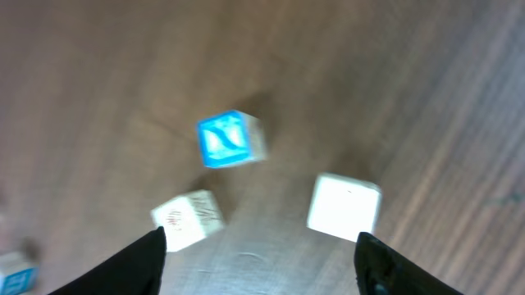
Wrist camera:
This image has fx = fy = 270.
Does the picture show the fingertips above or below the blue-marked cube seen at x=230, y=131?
below
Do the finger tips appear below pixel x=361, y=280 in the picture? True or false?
false
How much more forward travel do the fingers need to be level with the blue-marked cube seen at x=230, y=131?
around 81 millimeters
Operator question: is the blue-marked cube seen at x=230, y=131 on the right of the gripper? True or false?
false
